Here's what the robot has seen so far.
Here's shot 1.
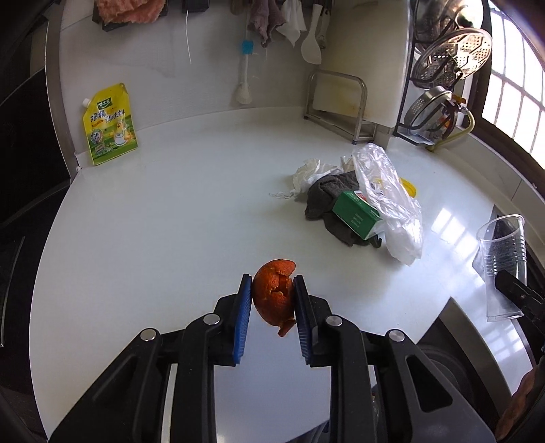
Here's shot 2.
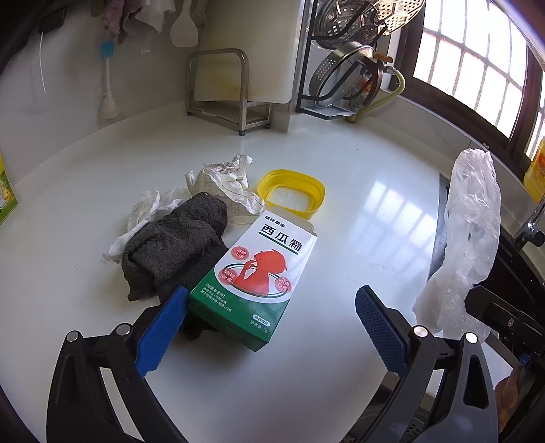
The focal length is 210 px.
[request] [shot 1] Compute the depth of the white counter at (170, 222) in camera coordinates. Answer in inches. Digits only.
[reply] 9.1
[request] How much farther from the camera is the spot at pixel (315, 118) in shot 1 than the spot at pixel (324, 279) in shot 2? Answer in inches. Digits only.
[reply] 14.7
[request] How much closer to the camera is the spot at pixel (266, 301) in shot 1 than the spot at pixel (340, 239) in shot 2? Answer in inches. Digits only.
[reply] 3.9
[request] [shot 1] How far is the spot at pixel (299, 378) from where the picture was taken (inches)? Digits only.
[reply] 4.9
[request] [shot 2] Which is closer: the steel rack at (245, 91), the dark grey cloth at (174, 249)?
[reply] dark grey cloth
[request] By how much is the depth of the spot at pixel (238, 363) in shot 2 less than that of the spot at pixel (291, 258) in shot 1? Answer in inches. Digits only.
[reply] 3.5
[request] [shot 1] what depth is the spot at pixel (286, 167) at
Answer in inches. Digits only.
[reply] 13.4
